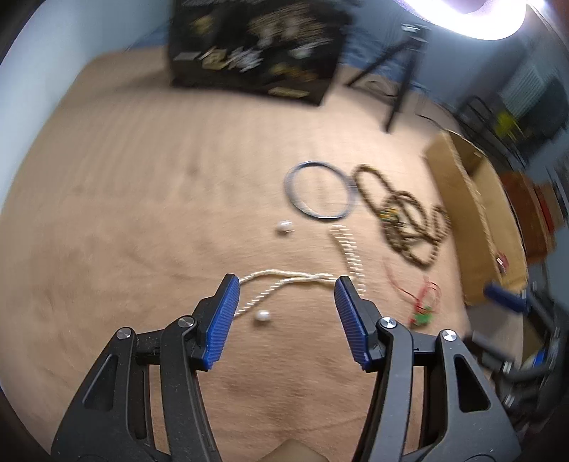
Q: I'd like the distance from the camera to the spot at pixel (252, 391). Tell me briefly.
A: About 12.7 centimeters.
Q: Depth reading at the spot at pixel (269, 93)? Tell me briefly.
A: Roughly 26.6 centimeters.
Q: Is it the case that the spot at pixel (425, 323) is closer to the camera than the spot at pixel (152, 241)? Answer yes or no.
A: No
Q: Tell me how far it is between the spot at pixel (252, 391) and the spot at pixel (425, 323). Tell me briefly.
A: Roughly 18.0 centimeters in a straight line.
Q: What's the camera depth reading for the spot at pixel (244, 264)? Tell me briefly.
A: Looks like 16.7 centimeters.
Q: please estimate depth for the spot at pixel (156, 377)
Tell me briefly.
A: Approximately 11.2 centimeters.
